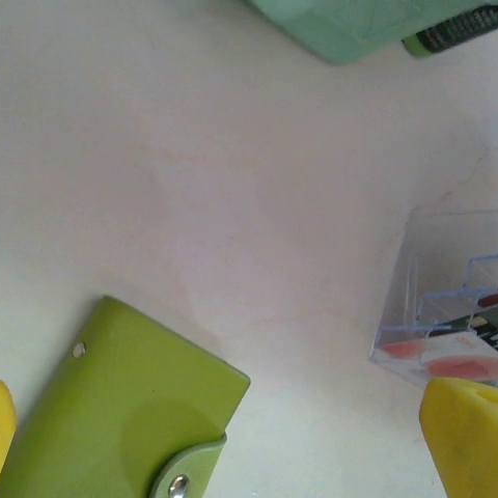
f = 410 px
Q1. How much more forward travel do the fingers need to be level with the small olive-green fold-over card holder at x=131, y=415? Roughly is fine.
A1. Close to 4 centimeters.

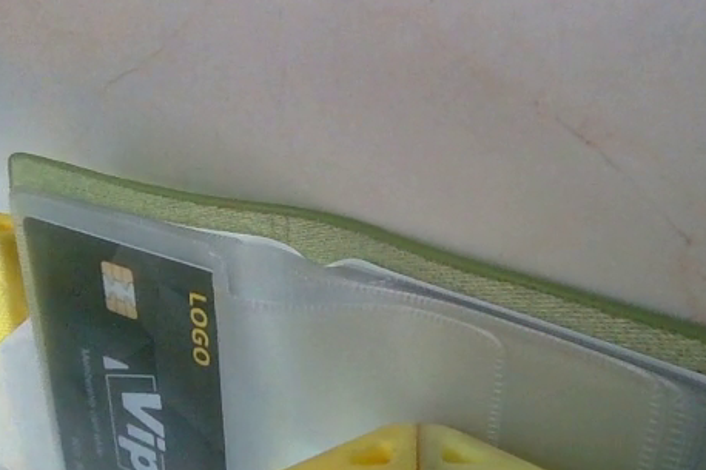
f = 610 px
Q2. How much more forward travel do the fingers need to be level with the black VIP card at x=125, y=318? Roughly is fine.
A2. Close to 3 centimeters.

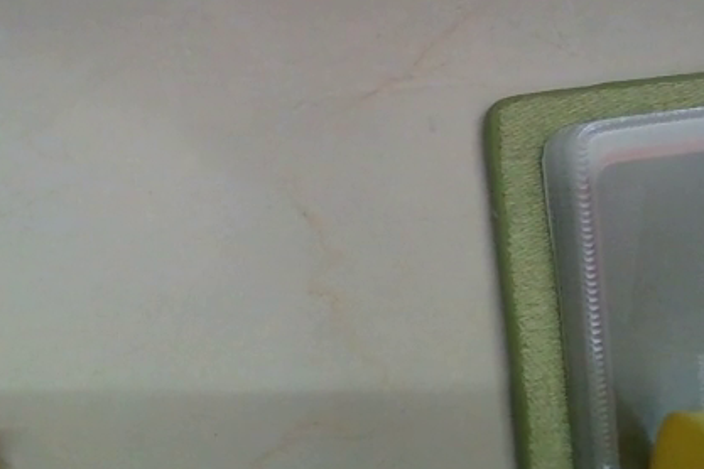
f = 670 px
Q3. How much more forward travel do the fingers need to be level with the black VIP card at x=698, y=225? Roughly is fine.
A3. Close to 2 centimeters.

